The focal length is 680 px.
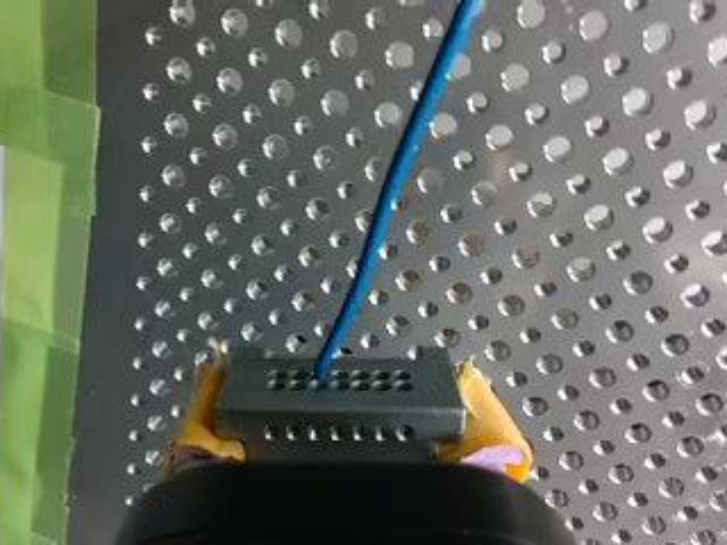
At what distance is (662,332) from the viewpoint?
0.259m

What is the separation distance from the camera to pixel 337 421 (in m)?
0.109

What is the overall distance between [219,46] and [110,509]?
0.775ft

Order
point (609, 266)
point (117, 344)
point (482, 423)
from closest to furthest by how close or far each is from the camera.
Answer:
1. point (482, 423)
2. point (609, 266)
3. point (117, 344)

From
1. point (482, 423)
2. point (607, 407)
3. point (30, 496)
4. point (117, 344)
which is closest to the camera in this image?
point (482, 423)

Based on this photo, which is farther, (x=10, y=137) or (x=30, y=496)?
(x=30, y=496)

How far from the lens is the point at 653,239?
9.79 inches

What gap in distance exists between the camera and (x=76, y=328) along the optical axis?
30.5cm

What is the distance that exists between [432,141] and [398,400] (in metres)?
0.155

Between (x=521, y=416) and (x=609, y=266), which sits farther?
(x=521, y=416)

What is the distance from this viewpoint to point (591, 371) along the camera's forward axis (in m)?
0.269

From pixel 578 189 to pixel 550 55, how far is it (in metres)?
0.047

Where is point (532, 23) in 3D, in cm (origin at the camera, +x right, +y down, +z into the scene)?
(5.5, -8.1, 23.0)

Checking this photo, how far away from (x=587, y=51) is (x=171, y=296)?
186mm

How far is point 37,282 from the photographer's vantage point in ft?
0.984

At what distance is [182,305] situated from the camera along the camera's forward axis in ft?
0.954

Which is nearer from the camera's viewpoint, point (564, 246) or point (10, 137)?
point (564, 246)

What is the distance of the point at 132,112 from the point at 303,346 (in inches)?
4.56

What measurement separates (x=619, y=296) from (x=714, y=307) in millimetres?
32

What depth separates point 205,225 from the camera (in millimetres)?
276

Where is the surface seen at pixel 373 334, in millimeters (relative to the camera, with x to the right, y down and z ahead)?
(4, 26, 281)

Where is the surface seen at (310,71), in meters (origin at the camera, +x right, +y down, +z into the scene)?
(-0.019, -0.073, 0.249)

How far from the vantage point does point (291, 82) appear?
249 millimetres
